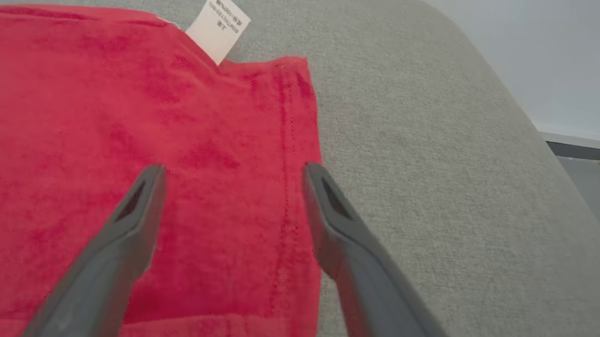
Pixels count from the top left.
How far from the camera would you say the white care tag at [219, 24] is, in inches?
Maybe 6.7in.
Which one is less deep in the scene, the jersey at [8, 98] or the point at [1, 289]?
Should be the point at [1, 289].
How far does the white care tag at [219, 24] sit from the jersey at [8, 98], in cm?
Roughly 10.4cm in a straight line.
